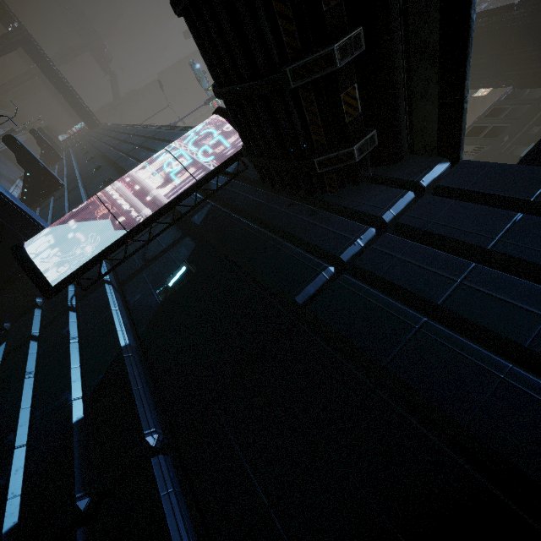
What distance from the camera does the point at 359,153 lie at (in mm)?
4355

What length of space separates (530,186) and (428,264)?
1729 mm

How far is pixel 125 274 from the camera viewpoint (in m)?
6.71

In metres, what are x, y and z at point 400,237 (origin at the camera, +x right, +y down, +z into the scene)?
(1.93, -0.50, 4.02)

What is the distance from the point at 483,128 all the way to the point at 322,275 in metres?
28.4

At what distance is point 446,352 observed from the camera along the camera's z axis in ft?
8.48

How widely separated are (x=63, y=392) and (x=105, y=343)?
898mm

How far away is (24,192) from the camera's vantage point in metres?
17.3

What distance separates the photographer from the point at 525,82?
2270 cm

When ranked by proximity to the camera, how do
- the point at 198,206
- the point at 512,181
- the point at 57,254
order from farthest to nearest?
the point at 57,254 → the point at 198,206 → the point at 512,181

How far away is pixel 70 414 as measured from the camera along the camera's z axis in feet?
13.1

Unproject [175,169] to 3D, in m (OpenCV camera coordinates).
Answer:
(-3.18, -3.37, 9.03)

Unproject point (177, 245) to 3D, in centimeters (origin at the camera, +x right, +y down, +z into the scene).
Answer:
(-229, -61, 664)

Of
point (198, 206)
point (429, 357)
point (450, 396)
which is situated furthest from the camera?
point (198, 206)

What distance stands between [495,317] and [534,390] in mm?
688

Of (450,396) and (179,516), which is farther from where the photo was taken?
(179,516)

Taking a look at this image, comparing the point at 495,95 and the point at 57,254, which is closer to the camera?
the point at 57,254

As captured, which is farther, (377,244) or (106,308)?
(106,308)

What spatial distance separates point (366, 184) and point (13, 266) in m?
10.9

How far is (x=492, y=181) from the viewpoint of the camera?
12.3ft

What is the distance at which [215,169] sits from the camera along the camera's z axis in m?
7.27

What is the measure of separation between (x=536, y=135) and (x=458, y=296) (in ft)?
96.0

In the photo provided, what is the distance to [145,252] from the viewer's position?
708cm
